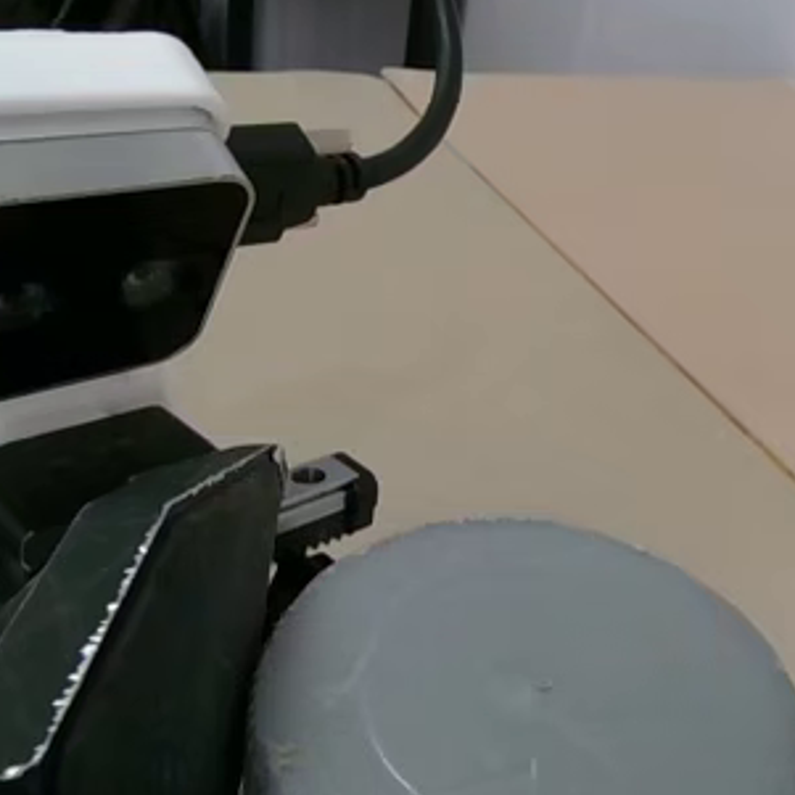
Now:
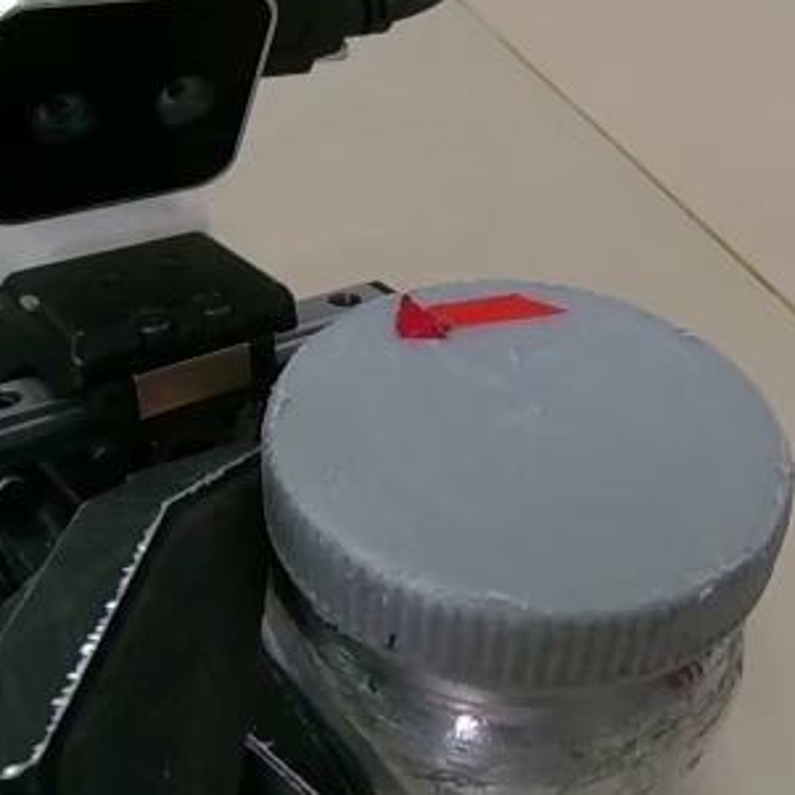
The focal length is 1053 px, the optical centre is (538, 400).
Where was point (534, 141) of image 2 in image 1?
[505, 273]
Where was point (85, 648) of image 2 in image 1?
on the gripper
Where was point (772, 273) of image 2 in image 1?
[746, 414]
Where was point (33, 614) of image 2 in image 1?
on the gripper
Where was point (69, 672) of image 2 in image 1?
on the gripper
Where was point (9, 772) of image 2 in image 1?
on the gripper
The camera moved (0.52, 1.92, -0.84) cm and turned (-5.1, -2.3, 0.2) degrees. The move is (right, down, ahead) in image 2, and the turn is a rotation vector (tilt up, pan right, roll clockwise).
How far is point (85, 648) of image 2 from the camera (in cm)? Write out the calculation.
In image 1: it moves with the camera, so can't triangulate
Estimated depth ≈ 6.3 cm
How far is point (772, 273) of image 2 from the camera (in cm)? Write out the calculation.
In image 1: (746, 414)
Lens distortion: small
Without the rotation = (746, 414) rotated by (5.1, 2.3, -0.2) degrees = (791, 319)
Disparity in y = 319 - 273 = 46 px
Pixels from centre = 319 - 400 = -81 px
Depth = (focal length × move down - pixels from centre × move ahead) / disparity = (1053 × 1.92 - (-81) × (-0.84)) / 46 = (2021.76 - 68.04) / 46 = 1953.72 / 46 = 42.5 cm
